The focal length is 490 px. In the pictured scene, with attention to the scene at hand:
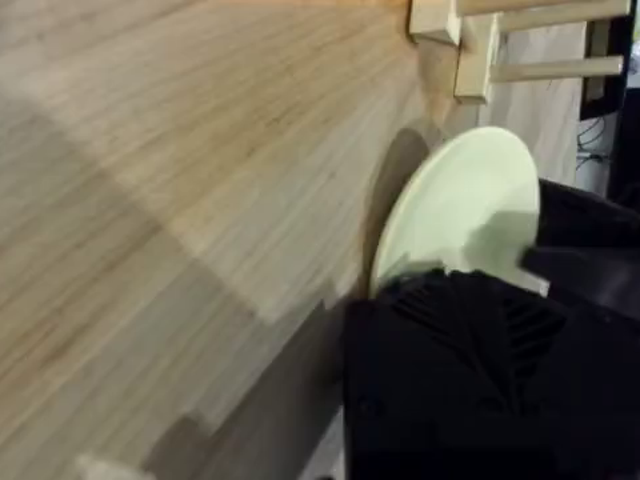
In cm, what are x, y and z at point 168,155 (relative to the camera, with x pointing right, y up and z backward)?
(-3.0, 1.7, -9.8)

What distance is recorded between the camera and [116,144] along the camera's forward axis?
0.289ft

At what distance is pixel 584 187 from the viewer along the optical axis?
2.261 meters

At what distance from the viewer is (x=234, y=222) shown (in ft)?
0.384

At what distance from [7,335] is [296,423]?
96mm

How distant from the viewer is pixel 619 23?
1036 millimetres

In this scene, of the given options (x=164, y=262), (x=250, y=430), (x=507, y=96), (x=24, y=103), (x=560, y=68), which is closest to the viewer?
(x=24, y=103)

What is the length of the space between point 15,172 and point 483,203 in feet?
0.585

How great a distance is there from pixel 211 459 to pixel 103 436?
3.5cm

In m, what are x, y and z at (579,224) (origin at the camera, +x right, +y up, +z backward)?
(0.140, 0.008, -0.258)

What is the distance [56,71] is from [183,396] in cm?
7.0

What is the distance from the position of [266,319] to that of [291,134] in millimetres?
51

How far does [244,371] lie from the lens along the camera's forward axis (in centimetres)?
12.7

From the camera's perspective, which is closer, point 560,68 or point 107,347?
point 107,347

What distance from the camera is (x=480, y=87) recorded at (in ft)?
0.775

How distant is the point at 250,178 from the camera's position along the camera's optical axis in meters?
0.120

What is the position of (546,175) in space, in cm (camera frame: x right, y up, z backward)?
(26.6, 7.6, -56.6)

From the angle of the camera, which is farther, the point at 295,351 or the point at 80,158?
the point at 295,351

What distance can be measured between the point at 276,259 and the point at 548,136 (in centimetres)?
50.5

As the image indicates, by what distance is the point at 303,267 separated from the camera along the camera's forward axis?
145 millimetres

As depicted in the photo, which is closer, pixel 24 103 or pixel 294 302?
pixel 24 103

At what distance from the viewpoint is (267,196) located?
12.6cm

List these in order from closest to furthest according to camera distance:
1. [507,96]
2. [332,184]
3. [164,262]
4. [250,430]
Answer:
[164,262], [250,430], [332,184], [507,96]
